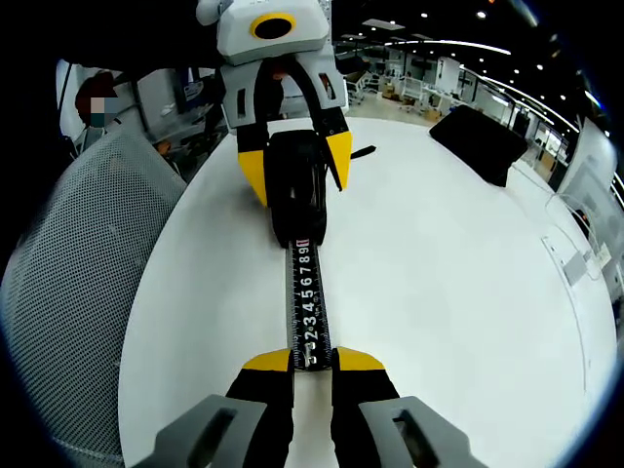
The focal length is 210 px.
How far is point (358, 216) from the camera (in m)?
0.20
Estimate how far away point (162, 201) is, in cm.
24.4
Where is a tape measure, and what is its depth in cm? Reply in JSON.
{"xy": [310, 343], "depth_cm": 11.6}
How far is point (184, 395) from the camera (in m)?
0.10
